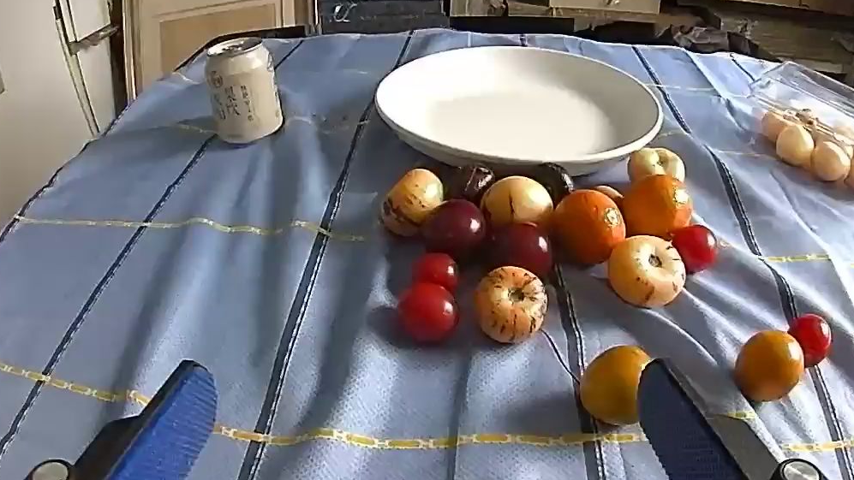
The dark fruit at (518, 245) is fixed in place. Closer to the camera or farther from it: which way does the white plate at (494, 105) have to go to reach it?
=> Closer.
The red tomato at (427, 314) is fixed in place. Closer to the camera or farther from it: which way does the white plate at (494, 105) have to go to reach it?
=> Closer.
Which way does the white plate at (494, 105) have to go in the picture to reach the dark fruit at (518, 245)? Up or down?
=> Down.
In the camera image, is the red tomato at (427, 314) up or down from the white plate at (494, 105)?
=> Down.
